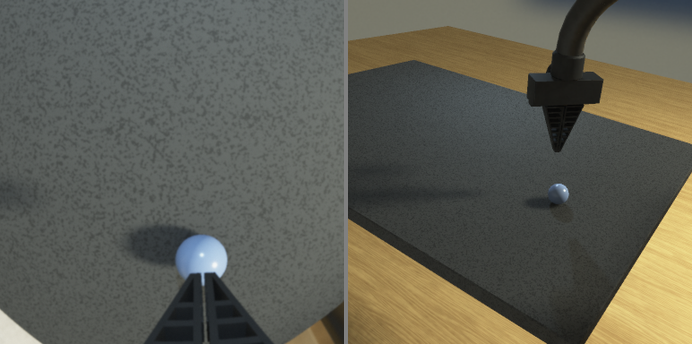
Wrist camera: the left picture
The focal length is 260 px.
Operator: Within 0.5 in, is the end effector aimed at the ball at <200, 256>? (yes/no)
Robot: no
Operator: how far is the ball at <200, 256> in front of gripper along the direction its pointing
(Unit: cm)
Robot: 6.0 cm
